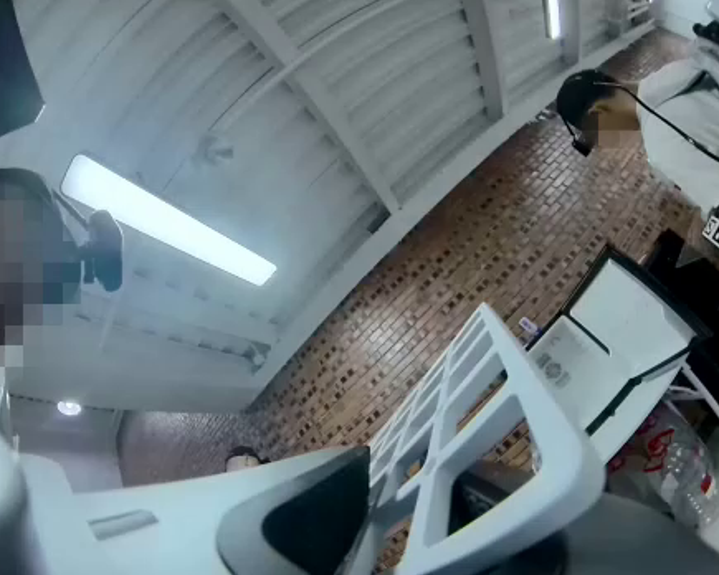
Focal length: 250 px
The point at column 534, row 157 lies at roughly one hundred sixty-six centimetres from the camera.
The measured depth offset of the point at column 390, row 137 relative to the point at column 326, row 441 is thirty centimetres.
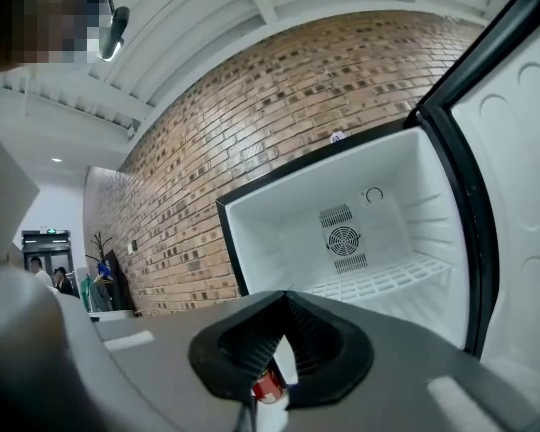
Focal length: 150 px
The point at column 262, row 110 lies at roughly sixty-seven centimetres from the camera.
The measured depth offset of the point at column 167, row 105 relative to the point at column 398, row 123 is eighty-nine centimetres.
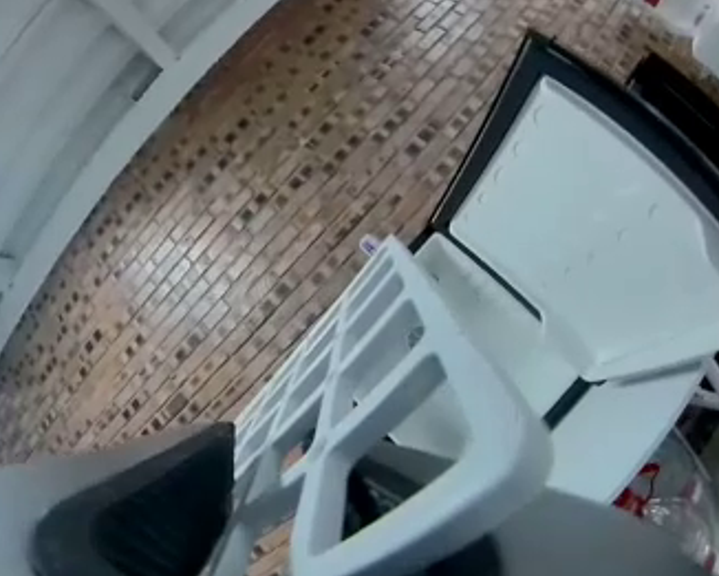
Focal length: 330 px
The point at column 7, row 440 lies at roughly one hundred twelve centimetres from the camera.
